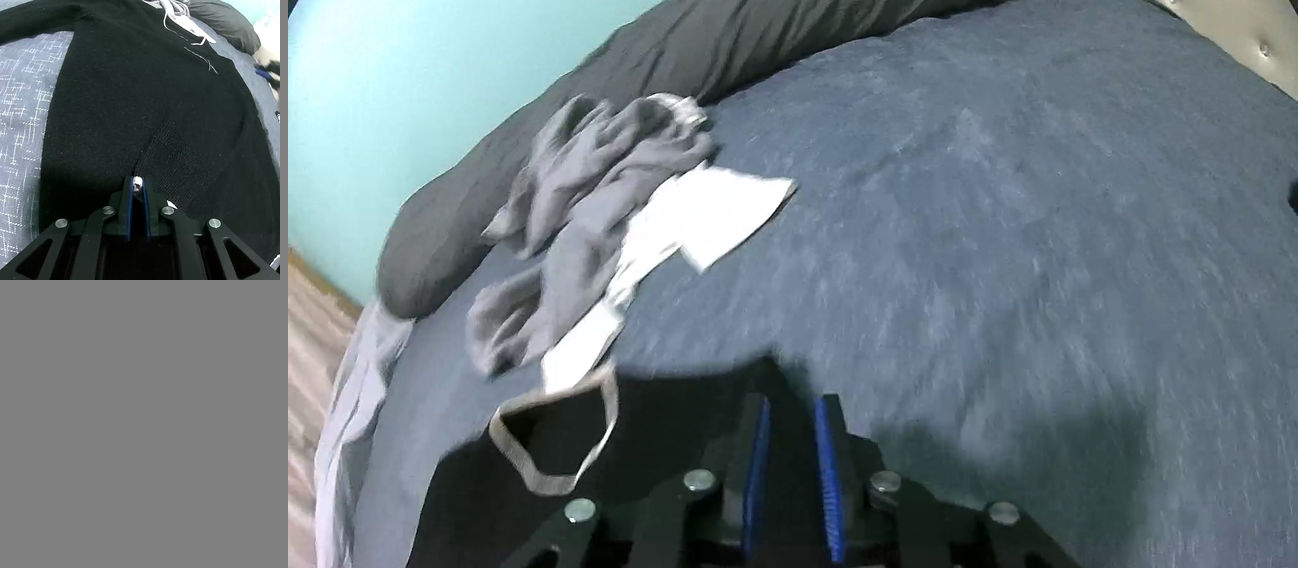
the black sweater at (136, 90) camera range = 14.5 centimetres
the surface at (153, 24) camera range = 23.7 centimetres
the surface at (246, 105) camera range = 27.6 centimetres
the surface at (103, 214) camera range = 7.0 centimetres
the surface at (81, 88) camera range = 11.7 centimetres
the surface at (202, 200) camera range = 14.0 centimetres
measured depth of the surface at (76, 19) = 12.9 centimetres
